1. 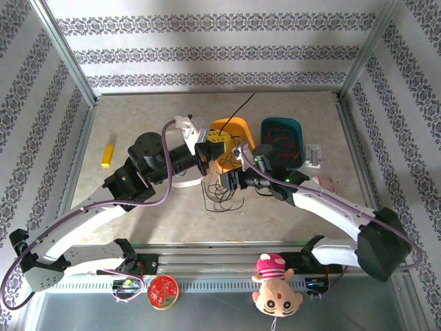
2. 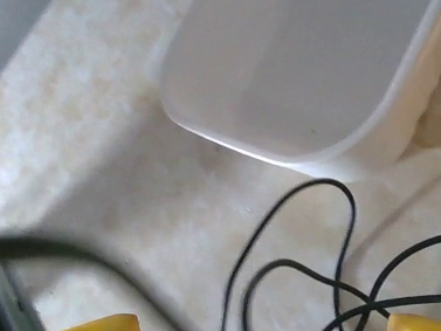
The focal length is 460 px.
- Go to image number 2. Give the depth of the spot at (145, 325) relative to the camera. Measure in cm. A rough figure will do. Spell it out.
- Thirty-one centimetres
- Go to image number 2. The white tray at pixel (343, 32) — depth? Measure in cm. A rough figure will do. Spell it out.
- Thirty centimetres
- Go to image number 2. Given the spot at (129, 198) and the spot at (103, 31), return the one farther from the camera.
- The spot at (103, 31)
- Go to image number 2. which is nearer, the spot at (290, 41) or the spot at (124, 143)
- The spot at (290, 41)
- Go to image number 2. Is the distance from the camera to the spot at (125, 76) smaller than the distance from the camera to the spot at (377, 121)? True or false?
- False
